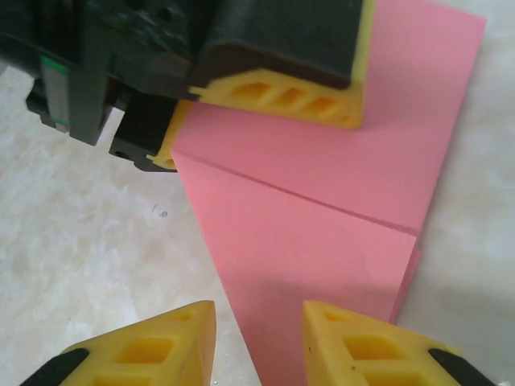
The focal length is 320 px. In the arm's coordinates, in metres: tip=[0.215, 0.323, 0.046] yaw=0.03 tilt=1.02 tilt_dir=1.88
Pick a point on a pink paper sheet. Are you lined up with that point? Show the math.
Pink paper sheet: at (368, 164)
Going straight down, the gripper lands at: (300, 329)
Error right in the image ≈ 0.038 m
Error up in the image ≈ 0.054 m
Image right, in the arm's axes = (cos(yaw), sin(yaw)) = (cos(0.03), sin(0.03)) = (1.000, 0.030)
Image up, in the arm's axes = (-sin(yaw), cos(yaw)) = (-0.030, 1.000)
Move = error right * image right + error up * image up = 0.038 * (1.000, 0.030) + 0.054 * (-0.030, 1.000) = (0.036, 0.055) m
Target = tip + move = (0.215, 0.323) + (0.036, 0.055) = (0.251, 0.378) m
Length of the move = sqrt(0.036^2 + 0.055^2) = 0.066 m
Lined up (within 0.02 m)? 0.066 >= 0.02, so no
